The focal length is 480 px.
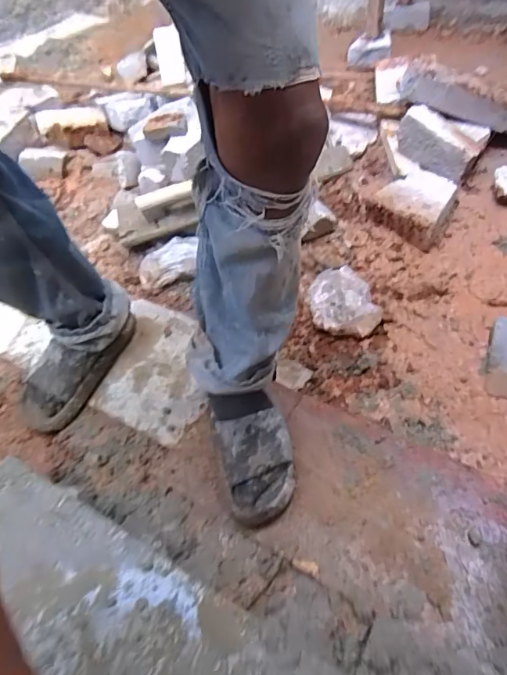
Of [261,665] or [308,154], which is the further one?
[261,665]

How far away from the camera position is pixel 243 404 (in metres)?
0.806

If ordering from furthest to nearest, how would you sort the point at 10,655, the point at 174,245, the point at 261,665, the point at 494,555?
the point at 174,245 → the point at 494,555 → the point at 261,665 → the point at 10,655

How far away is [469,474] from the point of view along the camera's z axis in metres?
0.715

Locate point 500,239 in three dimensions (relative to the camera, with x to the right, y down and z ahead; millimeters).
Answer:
(563, -225, 1045)

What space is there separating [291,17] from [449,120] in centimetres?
97.7

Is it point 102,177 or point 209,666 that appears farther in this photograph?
point 102,177

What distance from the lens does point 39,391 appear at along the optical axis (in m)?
0.878

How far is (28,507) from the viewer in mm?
654

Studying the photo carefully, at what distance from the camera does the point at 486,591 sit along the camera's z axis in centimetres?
60.1

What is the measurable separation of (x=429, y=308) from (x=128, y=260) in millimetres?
693

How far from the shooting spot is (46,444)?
0.853 meters

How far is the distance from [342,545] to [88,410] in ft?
1.622

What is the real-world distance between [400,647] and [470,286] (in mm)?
703

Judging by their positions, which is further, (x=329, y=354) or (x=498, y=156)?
(x=498, y=156)

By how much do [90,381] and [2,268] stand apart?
11.22 inches

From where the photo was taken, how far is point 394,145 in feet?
4.125

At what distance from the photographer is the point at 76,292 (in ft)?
2.565

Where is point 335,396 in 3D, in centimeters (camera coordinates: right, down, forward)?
(14.7, 10.3, 84.3)

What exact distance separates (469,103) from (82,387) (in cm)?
120.6

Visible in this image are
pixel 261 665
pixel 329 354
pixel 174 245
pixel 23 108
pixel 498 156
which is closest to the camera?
pixel 261 665

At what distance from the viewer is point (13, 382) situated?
3.143 feet

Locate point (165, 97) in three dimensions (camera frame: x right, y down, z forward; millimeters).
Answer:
(-275, -765, 1504)
